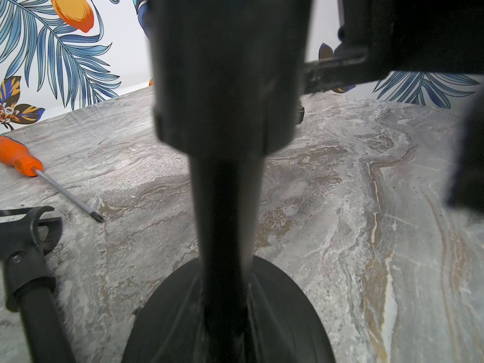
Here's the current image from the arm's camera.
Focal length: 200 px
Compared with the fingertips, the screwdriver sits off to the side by 281 mm left.
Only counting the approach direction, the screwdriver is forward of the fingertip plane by 183 mm.
